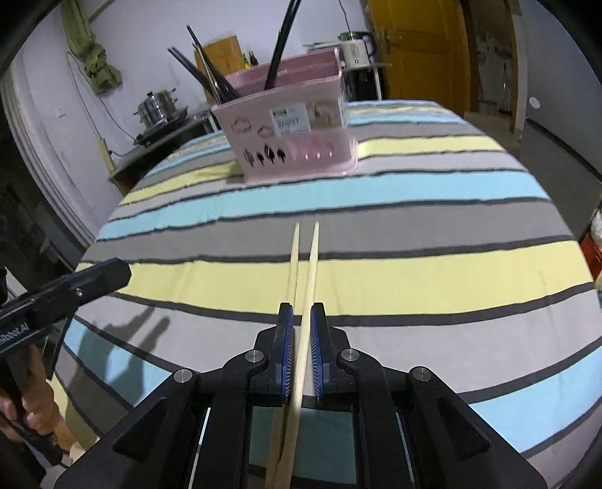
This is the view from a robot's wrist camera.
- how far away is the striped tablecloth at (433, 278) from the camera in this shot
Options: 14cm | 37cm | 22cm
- 14cm
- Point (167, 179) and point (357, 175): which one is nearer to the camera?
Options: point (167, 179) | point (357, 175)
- point (357, 175)
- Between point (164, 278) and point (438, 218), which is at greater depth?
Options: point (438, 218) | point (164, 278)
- point (164, 278)
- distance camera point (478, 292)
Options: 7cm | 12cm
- 12cm
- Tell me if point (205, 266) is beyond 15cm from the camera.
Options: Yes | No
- Yes
